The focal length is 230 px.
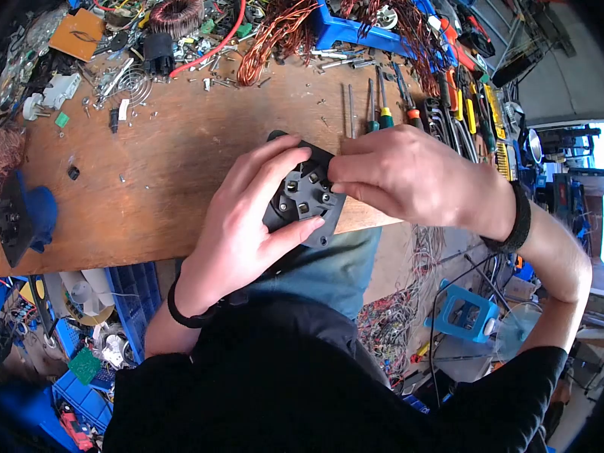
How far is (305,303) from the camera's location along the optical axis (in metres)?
0.46

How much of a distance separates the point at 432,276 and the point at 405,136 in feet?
4.84

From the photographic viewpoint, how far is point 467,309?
56.64 inches

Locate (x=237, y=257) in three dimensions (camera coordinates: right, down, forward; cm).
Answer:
(-5.8, 2.8, 20.3)

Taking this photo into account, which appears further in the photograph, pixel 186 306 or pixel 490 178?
pixel 186 306

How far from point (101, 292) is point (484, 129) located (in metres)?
1.25

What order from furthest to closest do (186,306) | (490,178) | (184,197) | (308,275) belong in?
(308,275)
(184,197)
(186,306)
(490,178)

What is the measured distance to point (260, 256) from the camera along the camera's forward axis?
0.707 feet

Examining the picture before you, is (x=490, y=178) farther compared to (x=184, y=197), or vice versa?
(x=184, y=197)

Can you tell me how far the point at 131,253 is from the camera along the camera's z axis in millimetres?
259

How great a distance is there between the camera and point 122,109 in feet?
0.72

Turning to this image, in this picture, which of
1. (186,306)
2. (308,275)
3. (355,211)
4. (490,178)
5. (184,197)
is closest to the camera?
(490,178)

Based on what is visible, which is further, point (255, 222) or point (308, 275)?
point (308, 275)

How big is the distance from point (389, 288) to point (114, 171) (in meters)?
1.35

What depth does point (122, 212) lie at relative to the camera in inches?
9.76

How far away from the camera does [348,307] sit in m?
0.54

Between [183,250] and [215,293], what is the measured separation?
0.353 ft

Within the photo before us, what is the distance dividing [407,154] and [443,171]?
0.116 ft

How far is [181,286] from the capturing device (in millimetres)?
232

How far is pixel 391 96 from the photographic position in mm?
373

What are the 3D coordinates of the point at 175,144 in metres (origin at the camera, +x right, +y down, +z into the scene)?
(-0.170, -0.111, 0.265)

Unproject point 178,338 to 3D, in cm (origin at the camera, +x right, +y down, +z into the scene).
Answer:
(-17.8, 16.4, 27.3)

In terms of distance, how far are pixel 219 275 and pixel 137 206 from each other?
6.72 inches
